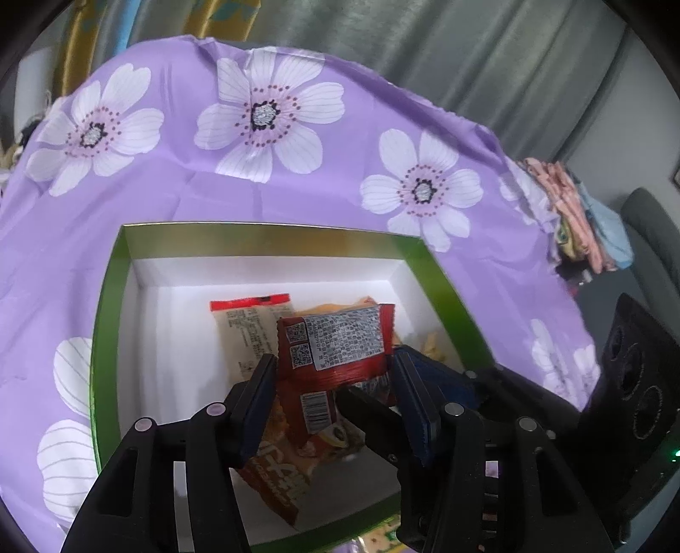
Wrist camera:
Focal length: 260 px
**In this picture, how far from the camera is point x=361, y=284, in centimetres?**
around 27.8 centimeters

**Distance between point x=270, y=220 and point x=181, y=200 please
[centimetres]**
around 11.1 centimeters

**What's the camera depth reading for point x=445, y=219, in centimetres?**
around 44.3 centimeters

**From the camera's point of view, is point x=290, y=141 more than 50 centimeters away?**
no

**Point x=146, y=389 is it farther from camera than point x=181, y=200?**
no

**Estimate depth: point x=270, y=220. [centimetres]**
around 28.9 centimeters

